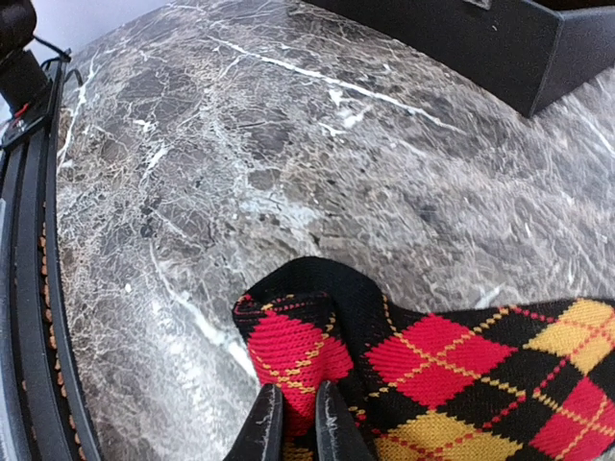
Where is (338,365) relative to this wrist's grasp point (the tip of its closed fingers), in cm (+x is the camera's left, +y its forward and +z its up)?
(-1.2, 0.1, 1.1)

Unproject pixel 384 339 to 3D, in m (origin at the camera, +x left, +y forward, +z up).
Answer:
(-0.030, 0.107, -0.037)

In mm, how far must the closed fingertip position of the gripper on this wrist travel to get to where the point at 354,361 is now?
22

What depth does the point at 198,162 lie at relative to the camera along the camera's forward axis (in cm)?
18.4

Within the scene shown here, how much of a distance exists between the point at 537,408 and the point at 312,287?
0.091 m

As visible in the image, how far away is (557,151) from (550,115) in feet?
0.129

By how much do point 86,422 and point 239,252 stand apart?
0.108 meters

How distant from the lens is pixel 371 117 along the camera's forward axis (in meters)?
0.187

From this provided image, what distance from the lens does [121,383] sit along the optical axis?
117 mm

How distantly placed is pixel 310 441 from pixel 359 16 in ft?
1.082

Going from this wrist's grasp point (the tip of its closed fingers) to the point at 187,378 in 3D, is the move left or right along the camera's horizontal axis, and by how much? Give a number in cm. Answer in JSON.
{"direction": "left", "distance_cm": 4.4}

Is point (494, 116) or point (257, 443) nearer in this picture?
point (257, 443)

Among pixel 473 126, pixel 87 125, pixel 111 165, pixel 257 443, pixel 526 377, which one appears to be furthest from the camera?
pixel 87 125

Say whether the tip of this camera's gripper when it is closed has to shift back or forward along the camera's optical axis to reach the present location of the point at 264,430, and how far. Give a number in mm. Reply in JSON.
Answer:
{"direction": "back", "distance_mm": 27}

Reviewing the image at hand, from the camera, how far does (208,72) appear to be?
0.821ft

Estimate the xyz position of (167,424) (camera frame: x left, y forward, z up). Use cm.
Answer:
(5.1, 10.6, -7.6)

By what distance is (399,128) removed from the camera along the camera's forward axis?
17.9 cm

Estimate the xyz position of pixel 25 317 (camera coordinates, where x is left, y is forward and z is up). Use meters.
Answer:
(0.157, 0.139, -0.050)

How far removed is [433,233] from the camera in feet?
0.454

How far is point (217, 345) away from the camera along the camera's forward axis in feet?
0.405

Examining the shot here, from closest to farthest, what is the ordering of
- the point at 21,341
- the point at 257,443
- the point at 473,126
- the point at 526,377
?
the point at 257,443 → the point at 526,377 → the point at 21,341 → the point at 473,126

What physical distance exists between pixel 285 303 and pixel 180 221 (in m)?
0.094

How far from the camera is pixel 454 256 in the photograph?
13.1 centimetres

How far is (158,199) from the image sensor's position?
173mm

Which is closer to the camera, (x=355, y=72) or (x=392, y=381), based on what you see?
(x=392, y=381)

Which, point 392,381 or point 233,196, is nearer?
point 392,381

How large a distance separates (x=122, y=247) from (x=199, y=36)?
27.0cm
